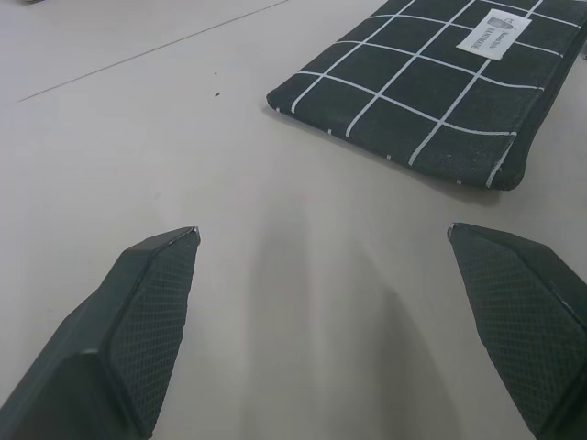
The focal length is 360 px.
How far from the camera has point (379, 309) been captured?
12.7cm

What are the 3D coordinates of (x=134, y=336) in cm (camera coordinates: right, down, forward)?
(-2.8, 2.1, 6.3)

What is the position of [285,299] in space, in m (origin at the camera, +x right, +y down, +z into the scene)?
(-0.003, 0.030, 0.133)

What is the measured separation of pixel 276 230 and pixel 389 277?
0.05m

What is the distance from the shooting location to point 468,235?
9.3cm

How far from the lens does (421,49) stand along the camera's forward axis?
0.666 feet

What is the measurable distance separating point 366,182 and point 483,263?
9.0 cm

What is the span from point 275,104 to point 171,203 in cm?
7.9

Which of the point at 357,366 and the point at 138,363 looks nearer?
the point at 138,363

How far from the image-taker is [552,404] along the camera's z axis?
0.06 m

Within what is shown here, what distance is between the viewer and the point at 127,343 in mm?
60

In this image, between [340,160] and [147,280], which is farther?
[340,160]

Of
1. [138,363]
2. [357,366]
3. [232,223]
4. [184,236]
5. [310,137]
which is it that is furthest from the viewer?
[310,137]

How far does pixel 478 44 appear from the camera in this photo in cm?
20.1

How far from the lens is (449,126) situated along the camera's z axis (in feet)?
0.55

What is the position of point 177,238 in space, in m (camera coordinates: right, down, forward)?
(-0.027, 0.005, 0.086)

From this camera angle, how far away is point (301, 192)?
0.557 ft

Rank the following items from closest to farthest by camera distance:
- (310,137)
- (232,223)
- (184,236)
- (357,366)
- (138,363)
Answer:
1. (138,363)
2. (184,236)
3. (357,366)
4. (232,223)
5. (310,137)

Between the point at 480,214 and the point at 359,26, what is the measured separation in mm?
154

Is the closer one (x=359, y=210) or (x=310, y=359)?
(x=310, y=359)

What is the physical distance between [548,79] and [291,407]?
193 millimetres

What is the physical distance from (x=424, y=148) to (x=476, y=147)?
0.02 m

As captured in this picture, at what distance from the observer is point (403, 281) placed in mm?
133
